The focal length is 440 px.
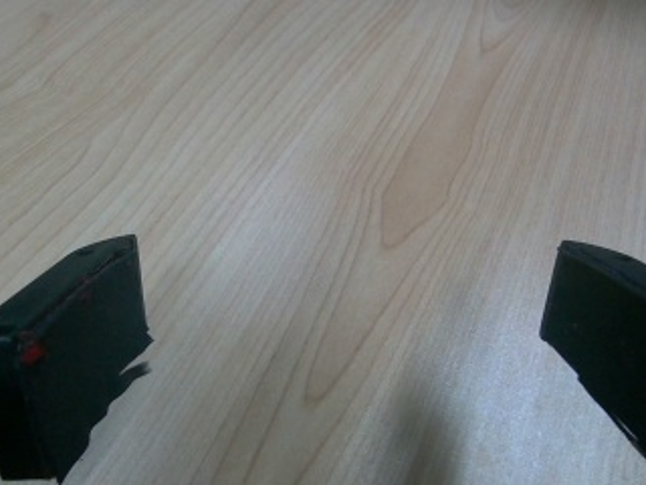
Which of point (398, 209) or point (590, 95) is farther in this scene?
point (590, 95)

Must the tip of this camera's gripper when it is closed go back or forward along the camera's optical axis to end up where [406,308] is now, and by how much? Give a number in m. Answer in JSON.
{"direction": "forward", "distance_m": 0.029}

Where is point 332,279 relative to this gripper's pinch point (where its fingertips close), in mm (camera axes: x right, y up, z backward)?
(-2, -6, -34)

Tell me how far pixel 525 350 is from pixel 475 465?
39 mm

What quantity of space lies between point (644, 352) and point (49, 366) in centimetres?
9.1

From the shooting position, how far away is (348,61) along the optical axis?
21.2 cm

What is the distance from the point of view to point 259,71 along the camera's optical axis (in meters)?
0.207

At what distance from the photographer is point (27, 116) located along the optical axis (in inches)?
7.36

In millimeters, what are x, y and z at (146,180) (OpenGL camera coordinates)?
(-69, 24, -168)

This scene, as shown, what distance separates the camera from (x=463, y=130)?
0.188 metres

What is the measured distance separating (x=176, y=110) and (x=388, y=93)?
9.6 centimetres

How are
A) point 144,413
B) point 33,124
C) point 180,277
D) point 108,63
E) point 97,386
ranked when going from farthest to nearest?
point 108,63 → point 33,124 → point 180,277 → point 144,413 → point 97,386

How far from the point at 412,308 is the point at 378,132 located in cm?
8.1

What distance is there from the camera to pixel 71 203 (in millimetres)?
161

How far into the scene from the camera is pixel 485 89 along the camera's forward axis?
204 mm

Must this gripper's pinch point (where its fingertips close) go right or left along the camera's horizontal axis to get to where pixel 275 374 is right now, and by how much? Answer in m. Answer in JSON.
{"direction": "left", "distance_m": 0.019}

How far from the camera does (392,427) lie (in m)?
0.122

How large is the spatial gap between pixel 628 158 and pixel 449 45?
97 mm

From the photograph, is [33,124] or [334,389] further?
[33,124]

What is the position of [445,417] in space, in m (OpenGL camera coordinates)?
(0.034, -0.049, -0.124)

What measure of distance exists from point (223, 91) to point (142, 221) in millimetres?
76

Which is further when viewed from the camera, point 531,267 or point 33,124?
point 33,124

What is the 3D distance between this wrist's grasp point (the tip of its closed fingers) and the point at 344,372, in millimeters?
36

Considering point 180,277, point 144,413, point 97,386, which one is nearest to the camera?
point 97,386

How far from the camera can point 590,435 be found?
123mm

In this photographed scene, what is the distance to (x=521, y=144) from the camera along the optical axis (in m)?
0.185

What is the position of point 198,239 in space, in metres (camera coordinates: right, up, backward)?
(-0.044, 0.001, -0.154)
